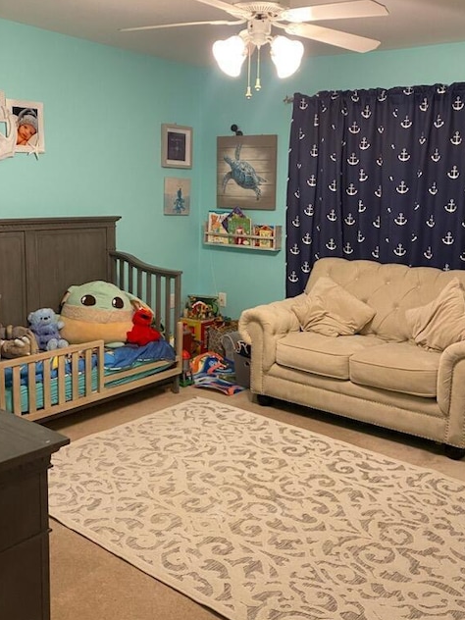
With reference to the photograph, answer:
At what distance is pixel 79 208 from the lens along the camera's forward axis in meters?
4.54

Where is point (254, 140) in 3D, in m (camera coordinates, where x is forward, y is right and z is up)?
(5.10, 0.18, 1.36)

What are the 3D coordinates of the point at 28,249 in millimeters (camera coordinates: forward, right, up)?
(4151, -1311, 390)

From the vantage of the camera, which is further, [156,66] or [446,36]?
[156,66]

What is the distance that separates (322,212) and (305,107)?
0.79 m

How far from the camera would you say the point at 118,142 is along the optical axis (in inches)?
186

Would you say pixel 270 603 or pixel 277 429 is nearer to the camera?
pixel 270 603

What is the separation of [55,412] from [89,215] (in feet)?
5.20

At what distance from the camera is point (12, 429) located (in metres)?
1.43

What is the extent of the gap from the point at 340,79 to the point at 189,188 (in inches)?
61.3

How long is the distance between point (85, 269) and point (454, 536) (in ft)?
9.75

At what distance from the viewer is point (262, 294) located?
5274 millimetres

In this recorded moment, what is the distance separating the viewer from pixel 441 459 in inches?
135

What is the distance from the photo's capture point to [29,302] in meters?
4.20

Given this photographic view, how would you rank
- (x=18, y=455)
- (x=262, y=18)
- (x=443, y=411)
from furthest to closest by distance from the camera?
1. (x=443, y=411)
2. (x=262, y=18)
3. (x=18, y=455)

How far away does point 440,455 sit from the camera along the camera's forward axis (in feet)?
11.4

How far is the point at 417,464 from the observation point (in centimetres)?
337

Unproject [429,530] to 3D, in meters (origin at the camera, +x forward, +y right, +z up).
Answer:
(2.71, 0.84, -0.94)

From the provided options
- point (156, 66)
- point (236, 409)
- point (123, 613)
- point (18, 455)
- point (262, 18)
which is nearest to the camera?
point (18, 455)

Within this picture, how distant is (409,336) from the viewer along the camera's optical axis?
4046 mm

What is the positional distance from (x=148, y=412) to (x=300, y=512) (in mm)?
1499

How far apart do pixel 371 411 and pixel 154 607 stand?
6.09ft

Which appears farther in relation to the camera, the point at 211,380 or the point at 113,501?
the point at 211,380
